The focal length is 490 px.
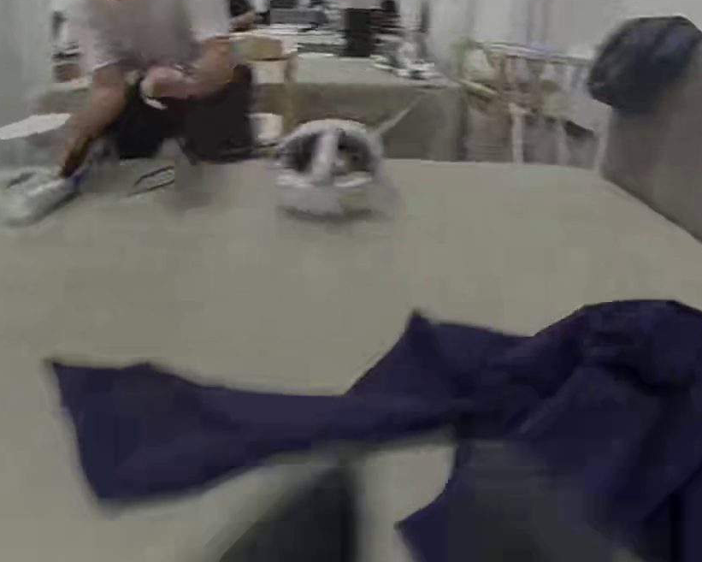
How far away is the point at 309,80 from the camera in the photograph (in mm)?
1960

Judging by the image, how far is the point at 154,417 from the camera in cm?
38.5

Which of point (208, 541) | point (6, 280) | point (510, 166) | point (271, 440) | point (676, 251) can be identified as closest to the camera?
point (208, 541)

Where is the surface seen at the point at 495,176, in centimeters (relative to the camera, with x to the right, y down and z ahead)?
(31.0, -22.6, 100.3)

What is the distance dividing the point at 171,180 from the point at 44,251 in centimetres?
33.0

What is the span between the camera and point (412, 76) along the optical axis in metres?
2.20

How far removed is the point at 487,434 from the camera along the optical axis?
1.221 feet

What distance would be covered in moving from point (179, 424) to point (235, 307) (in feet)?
0.62

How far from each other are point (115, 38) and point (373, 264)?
85.2 cm

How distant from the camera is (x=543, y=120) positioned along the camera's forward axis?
7.866 feet

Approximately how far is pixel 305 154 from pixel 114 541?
2.483 feet

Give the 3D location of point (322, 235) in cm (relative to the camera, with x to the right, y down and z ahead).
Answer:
(-4.2, -6.6, 71.5)

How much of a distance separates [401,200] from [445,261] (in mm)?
233

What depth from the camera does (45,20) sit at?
289.9cm

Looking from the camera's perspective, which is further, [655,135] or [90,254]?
[655,135]

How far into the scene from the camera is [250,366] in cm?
46.3

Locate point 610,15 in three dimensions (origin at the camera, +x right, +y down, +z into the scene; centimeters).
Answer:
(182.3, -191.7, 281.0)

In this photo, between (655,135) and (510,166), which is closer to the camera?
(655,135)

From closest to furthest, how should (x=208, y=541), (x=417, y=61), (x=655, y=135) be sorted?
(x=208, y=541) < (x=655, y=135) < (x=417, y=61)

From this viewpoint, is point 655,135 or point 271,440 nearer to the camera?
point 271,440

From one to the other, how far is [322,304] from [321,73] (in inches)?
75.94

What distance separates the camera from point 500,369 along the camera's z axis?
1.296ft

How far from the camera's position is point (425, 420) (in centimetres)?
38.7
